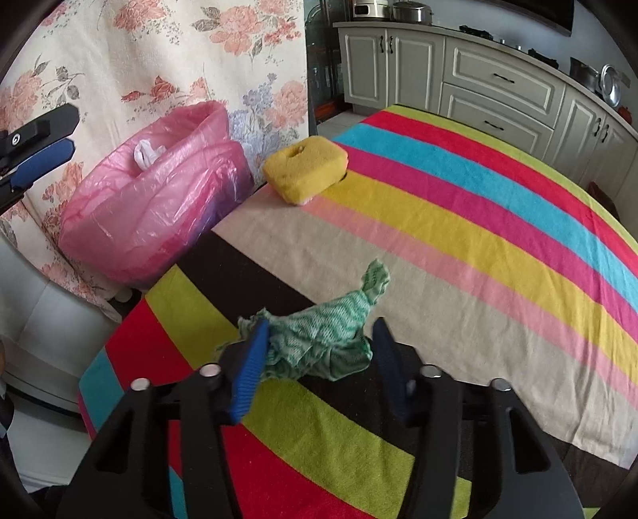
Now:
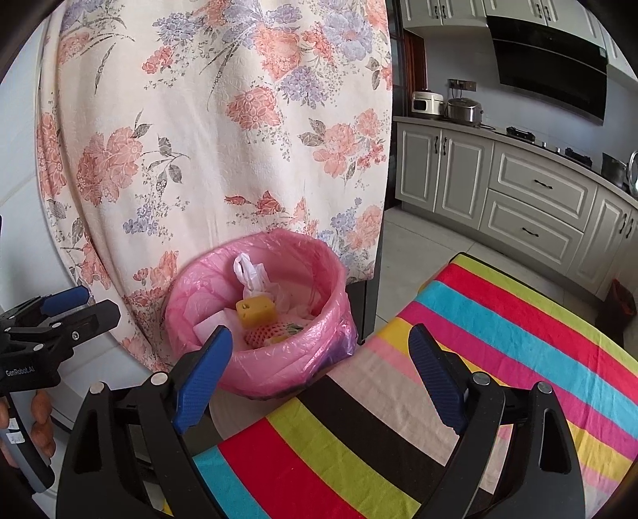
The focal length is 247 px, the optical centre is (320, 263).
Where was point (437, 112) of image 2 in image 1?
[381, 15]
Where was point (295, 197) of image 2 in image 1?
[190, 76]
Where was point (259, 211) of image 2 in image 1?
[155, 99]
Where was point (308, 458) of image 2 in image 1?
[179, 339]
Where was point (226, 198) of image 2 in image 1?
[123, 97]
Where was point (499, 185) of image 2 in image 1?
[455, 79]
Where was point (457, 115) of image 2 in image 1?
[403, 16]
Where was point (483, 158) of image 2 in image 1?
[435, 53]
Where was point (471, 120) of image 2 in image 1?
[419, 20]
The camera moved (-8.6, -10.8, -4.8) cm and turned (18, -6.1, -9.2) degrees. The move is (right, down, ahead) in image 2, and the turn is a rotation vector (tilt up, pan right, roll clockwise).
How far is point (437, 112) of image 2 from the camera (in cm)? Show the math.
Same point in image 1: (381, 15)
Lens distortion: too large to triangulate
Estimated depth ≈ 144.7 cm
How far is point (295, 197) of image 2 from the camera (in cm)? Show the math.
Same point in image 1: (190, 76)
Lens distortion: too large to triangulate
Estimated depth ≈ 40.4 cm
